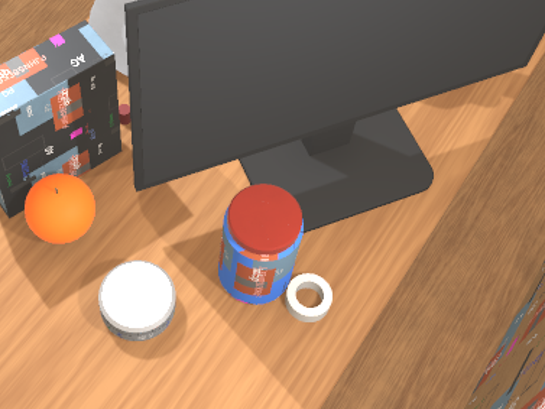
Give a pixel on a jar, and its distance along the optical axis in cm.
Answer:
(259, 243), 95.4 cm

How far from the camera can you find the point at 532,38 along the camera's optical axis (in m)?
1.115

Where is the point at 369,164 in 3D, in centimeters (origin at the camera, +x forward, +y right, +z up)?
(116.8, 12.0, 5.1)

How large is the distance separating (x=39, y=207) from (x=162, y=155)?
0.517 ft

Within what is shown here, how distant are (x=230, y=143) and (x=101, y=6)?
0.338m

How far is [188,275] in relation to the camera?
42.71 inches

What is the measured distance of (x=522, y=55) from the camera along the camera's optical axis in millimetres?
1144

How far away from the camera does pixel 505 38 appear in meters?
1.086

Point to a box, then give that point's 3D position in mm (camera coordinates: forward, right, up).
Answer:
[44, 114], at (974, -243, 95)

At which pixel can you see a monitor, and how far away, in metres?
[352,48], 0.964 metres

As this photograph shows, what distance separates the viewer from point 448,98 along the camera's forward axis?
4.067ft

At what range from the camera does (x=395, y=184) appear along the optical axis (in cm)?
115.8

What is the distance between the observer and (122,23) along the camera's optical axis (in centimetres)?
124.1

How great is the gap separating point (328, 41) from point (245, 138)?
16.1 centimetres

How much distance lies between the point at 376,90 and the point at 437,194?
177 mm

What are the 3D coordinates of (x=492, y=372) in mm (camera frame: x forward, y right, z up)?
(1679, 377, -287)

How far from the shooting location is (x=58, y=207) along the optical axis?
1.028 metres
